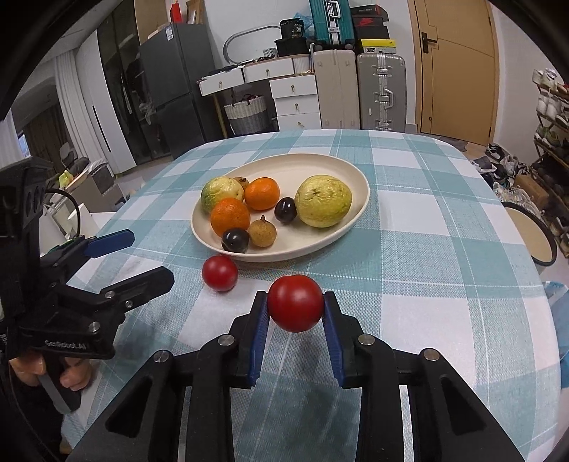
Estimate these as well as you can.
The distance between the lens and the red tomato @ (294, 302) is 102 millimetres.
In camera coordinates, the surface at (356, 213) has a depth of 197 millimetres.
Of the surface at (156, 152) and the table @ (426, 270), nearest the camera position is the table @ (426, 270).
